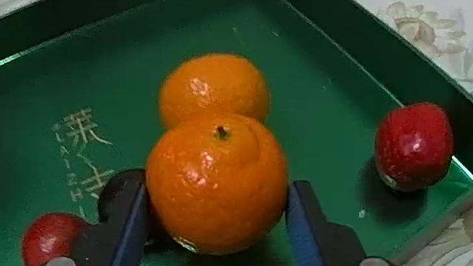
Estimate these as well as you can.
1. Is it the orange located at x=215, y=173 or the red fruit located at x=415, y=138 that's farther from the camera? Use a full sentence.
Between the red fruit located at x=415, y=138 and the orange located at x=215, y=173, the one that lies farther from the camera is the red fruit.
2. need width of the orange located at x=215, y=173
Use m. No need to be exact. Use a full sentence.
Edge to edge, the orange located at x=215, y=173 spans 0.04 m.
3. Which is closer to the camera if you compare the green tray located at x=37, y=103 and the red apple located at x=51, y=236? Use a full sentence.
Checking the green tray located at x=37, y=103 against the red apple located at x=51, y=236, the one with less depth is the red apple.
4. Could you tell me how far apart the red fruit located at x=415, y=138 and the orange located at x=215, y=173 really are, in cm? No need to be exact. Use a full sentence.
The segment joining the red fruit located at x=415, y=138 and the orange located at x=215, y=173 has a length of 8 cm.
